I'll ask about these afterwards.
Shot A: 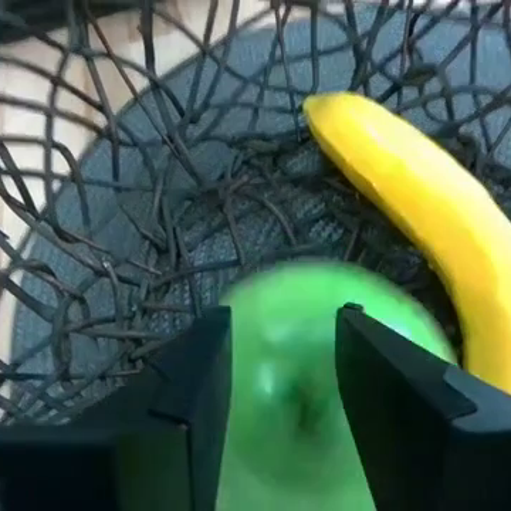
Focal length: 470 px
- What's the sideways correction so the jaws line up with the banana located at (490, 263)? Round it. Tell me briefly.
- About 7 cm right.
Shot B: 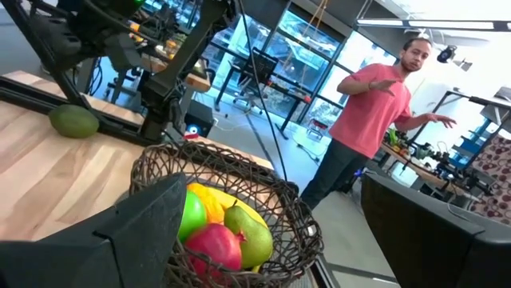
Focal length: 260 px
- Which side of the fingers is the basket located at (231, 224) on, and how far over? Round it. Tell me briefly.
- From here, 4 cm left.
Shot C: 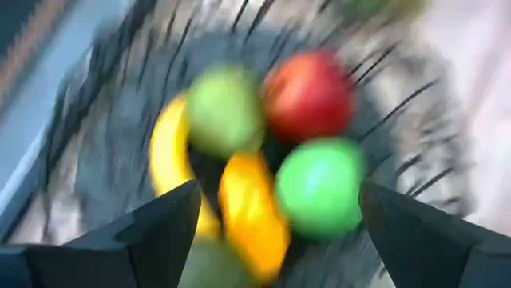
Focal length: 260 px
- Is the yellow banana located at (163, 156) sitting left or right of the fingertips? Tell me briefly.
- The yellow banana located at (163, 156)? left.
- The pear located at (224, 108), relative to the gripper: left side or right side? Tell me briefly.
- Left, as far as I can tell.
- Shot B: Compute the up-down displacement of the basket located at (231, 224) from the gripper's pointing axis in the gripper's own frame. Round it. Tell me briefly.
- 19 cm down in the wrist view.
